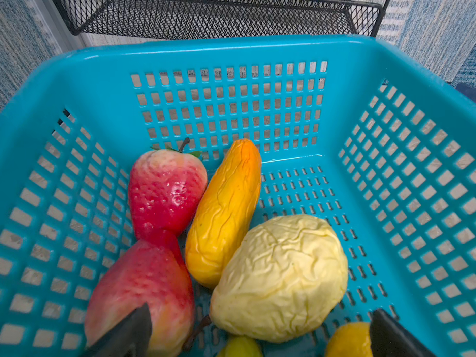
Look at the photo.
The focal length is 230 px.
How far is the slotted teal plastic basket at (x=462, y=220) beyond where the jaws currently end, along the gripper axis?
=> 52 mm.
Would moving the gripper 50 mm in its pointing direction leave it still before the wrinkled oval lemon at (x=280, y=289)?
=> No.
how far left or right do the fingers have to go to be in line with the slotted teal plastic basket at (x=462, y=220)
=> 124 mm right.
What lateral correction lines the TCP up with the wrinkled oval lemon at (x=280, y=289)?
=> 11 mm right.
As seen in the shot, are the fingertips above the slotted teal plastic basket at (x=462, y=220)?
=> No.
